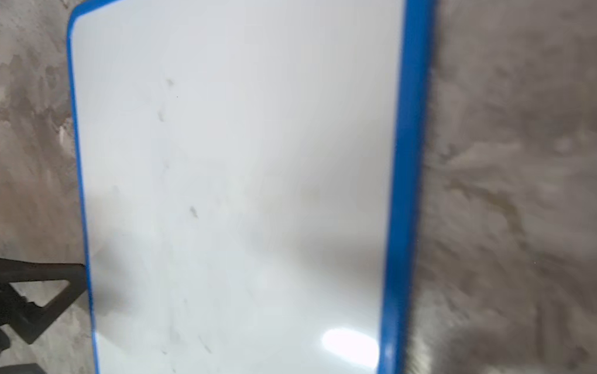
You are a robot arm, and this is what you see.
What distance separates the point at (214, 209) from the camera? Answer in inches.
approximately 6.2 in
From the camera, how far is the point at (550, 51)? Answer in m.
approximately 0.083 m
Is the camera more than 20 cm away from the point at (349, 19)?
no
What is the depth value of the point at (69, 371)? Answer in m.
approximately 0.324 m
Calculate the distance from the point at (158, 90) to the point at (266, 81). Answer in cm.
approximately 6.6 cm
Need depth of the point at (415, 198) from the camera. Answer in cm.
approximately 10.4 cm
